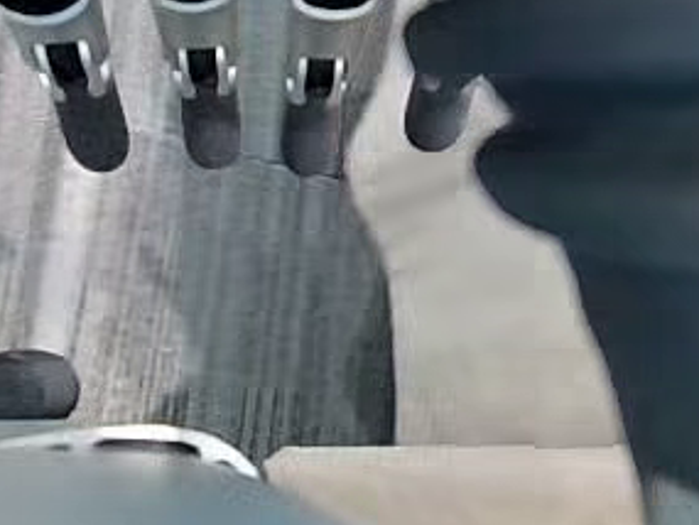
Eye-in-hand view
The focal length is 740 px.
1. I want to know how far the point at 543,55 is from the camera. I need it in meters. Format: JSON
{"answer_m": 0.06}
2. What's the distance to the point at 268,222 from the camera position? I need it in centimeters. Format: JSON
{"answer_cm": 59}
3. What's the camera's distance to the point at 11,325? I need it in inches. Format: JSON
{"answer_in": 20}
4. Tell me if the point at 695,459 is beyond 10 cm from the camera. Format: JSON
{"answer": false}
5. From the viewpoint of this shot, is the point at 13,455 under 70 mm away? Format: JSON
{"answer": false}
